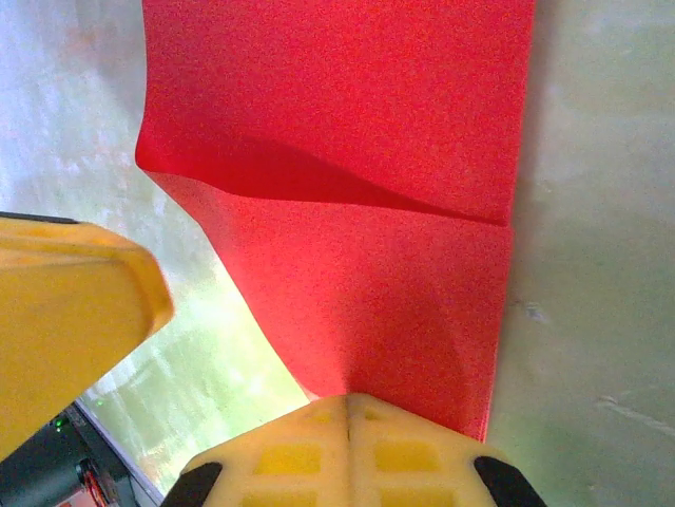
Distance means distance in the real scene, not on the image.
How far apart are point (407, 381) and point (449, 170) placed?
41 mm

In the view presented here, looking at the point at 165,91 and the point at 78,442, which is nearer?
the point at 165,91

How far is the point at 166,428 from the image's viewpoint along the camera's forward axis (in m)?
0.200

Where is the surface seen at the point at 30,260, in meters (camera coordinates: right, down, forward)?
(-0.049, 0.001, 0.064)

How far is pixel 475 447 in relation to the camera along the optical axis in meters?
0.067

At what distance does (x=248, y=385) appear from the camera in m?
0.127

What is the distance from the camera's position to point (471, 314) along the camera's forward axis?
6.6cm

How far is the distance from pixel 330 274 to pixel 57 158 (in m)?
0.184

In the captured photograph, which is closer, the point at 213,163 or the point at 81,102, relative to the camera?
the point at 213,163

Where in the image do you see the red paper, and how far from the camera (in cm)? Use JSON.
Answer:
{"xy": [348, 158], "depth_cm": 7.4}

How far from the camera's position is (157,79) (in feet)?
0.354

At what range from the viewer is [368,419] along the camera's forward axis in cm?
7.7

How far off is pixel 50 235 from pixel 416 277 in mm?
78

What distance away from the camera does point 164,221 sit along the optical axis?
5.35 inches

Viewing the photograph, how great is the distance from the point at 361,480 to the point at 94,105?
15.6 cm

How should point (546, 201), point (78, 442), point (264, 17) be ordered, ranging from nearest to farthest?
1. point (546, 201)
2. point (264, 17)
3. point (78, 442)

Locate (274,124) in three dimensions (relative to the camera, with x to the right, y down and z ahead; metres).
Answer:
(-0.014, -0.027, 0.084)

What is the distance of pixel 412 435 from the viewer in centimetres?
7.2
